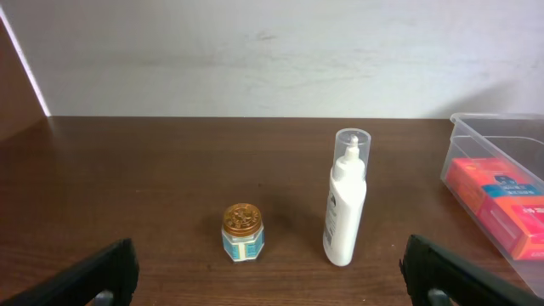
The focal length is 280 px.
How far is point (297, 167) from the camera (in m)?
0.453
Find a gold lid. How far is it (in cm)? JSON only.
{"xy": [242, 221], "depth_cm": 27.4}
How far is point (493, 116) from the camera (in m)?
0.370
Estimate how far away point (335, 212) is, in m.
0.253
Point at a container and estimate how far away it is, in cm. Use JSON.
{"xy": [494, 165], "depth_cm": 30.7}
